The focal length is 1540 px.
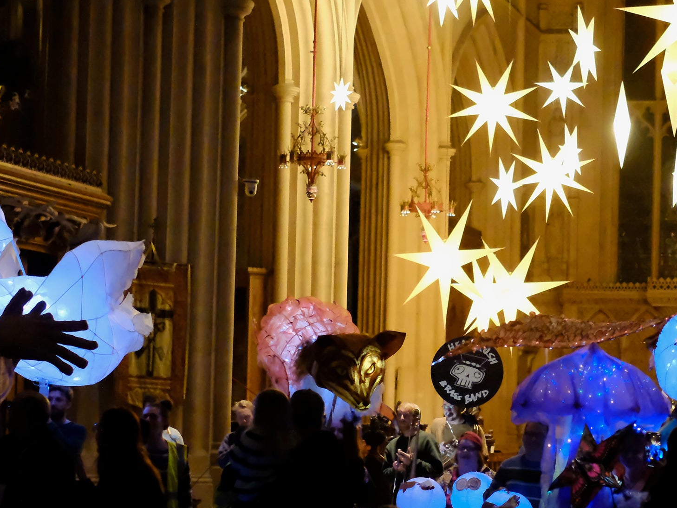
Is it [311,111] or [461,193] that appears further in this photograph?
[461,193]

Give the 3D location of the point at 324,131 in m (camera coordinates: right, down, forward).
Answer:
(-0.17, -1.50, 18.92)

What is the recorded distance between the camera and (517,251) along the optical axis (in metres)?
25.4

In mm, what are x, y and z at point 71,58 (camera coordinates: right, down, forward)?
(-2245, -1646, 13285)

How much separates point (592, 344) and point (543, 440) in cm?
83

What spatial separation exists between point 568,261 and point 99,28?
13462mm

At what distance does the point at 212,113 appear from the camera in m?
14.8

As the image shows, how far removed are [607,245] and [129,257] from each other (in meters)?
19.0

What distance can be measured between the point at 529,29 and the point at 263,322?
1316 centimetres

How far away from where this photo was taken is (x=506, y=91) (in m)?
25.0

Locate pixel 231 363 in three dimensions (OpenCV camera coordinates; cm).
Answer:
(-105, 108, 1526)

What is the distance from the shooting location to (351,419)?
8061mm

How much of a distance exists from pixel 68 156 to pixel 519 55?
13320mm

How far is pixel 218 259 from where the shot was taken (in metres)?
15.0

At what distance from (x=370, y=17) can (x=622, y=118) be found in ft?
33.8

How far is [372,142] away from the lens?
2249 cm

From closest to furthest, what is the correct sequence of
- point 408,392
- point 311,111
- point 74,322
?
point 74,322, point 311,111, point 408,392

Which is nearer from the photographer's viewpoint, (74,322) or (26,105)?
(74,322)

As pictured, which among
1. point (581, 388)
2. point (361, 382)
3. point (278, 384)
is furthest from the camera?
point (278, 384)

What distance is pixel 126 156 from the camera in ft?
44.9

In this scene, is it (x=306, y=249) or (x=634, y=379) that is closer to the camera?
(x=634, y=379)

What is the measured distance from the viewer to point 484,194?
25.2 m

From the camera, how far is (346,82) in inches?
753
